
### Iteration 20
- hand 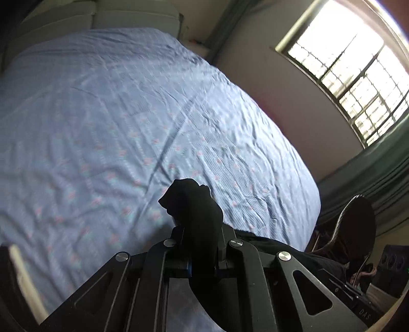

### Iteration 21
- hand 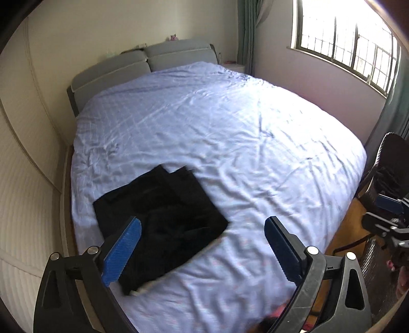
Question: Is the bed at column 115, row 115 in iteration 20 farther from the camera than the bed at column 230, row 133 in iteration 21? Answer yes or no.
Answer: No.

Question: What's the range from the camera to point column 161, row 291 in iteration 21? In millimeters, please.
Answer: 326

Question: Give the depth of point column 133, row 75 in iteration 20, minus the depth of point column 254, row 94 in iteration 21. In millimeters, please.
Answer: -459

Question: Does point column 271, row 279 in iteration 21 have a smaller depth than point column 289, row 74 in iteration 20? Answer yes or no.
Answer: Yes.

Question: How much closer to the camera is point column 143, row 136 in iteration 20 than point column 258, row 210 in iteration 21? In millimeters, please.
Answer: 62

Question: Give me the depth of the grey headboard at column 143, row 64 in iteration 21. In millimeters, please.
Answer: 1289

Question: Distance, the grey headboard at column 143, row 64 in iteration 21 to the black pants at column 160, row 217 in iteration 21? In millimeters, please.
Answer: 1657

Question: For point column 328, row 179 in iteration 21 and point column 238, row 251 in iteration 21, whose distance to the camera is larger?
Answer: point column 328, row 179 in iteration 21

